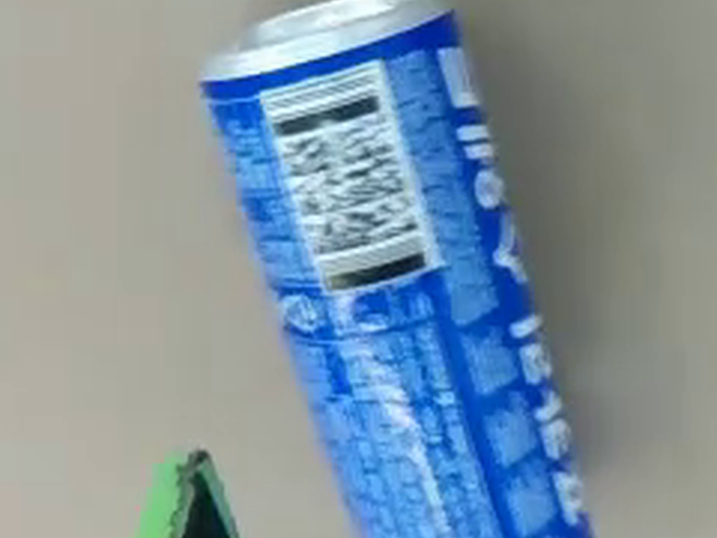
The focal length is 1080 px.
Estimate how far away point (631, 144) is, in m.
0.244
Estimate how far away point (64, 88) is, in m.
0.255
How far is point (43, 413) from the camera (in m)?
0.279
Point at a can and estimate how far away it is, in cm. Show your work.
Location: (395, 288)
Endpoints: (289, 356), (528, 276)
Size in pixels = √((528 − 289)² + (356 − 276)²) = 252 px
Actual size ≈ 5.1 cm
Depth = focal length × actual size ÷ size in pixels = 1080 × 5.1 ÷ 252 = 21.9 cm
